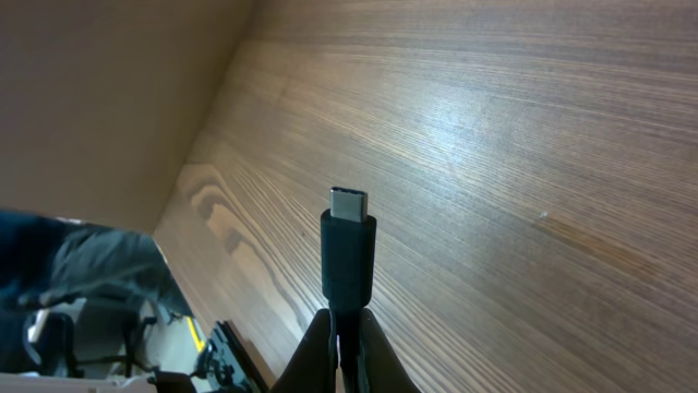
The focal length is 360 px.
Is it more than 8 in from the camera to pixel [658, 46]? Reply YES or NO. YES
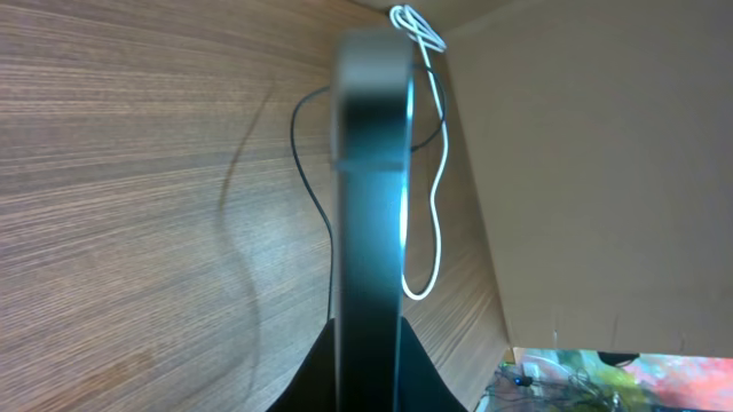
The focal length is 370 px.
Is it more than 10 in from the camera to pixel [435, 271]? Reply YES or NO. YES
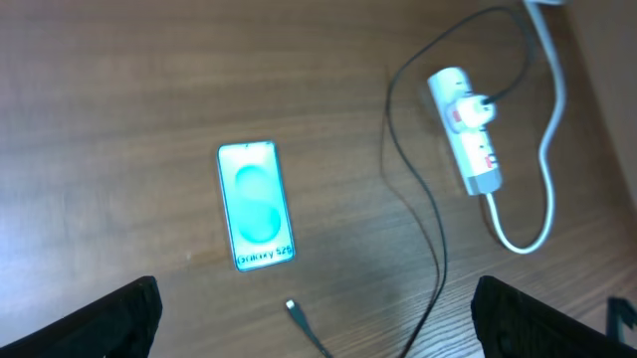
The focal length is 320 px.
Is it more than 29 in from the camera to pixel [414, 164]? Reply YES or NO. NO
